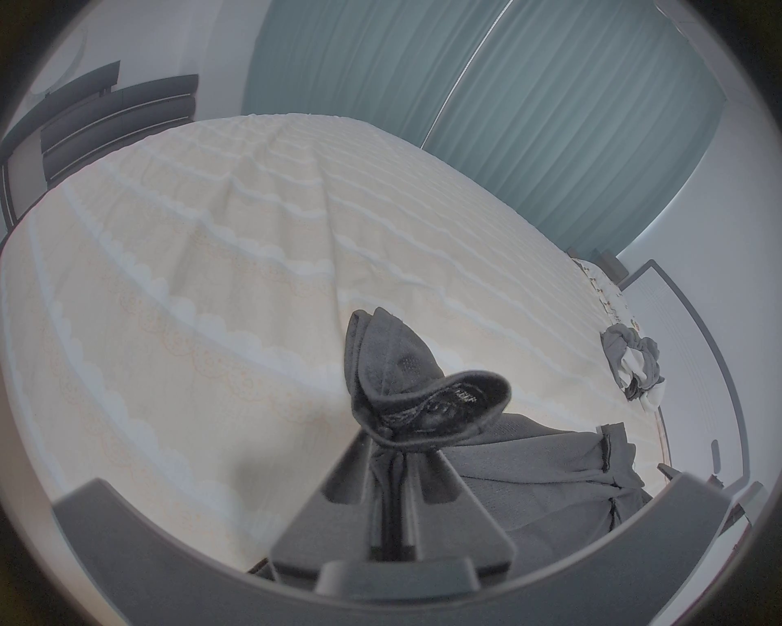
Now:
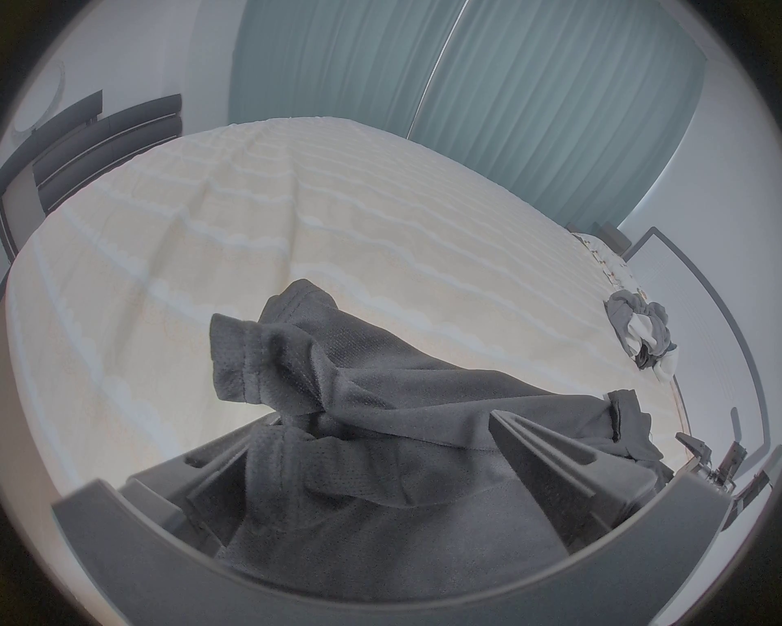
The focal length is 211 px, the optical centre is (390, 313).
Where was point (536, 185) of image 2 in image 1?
[542, 207]
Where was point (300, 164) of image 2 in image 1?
[328, 171]
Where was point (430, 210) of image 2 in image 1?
[454, 235]
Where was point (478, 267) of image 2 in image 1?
[498, 301]
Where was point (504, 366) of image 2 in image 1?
[520, 403]
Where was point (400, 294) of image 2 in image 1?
[436, 331]
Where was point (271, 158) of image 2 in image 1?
[297, 160]
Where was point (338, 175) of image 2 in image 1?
[366, 188]
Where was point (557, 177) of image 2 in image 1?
[564, 202]
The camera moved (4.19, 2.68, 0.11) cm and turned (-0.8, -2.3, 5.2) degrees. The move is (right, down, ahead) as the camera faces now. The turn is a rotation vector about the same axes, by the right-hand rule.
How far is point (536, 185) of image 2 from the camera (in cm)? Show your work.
Same point in image 1: (542, 207)
Lens distortion: too large to triangulate
Depth: about 112.4 cm
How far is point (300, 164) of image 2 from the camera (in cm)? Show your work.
Same point in image 1: (328, 171)
Lens distortion: too large to triangulate
Depth: about 29.4 cm
